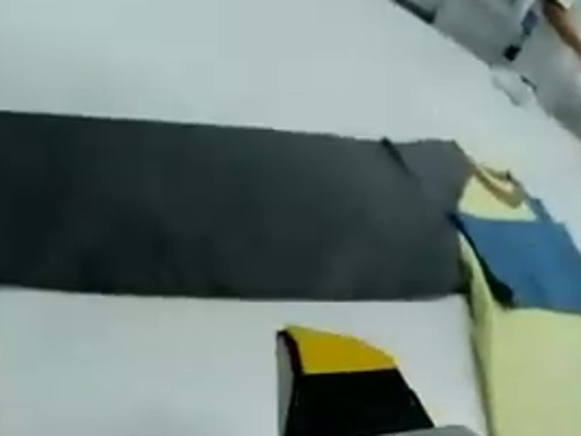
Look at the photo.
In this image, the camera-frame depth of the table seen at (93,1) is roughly 28.8 cm.
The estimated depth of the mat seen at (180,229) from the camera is 19.7 cm.
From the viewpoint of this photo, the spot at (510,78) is 105.7 cm away.
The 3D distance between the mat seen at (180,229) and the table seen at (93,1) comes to 21.0 cm.
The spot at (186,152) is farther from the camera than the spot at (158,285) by 6.2 cm.
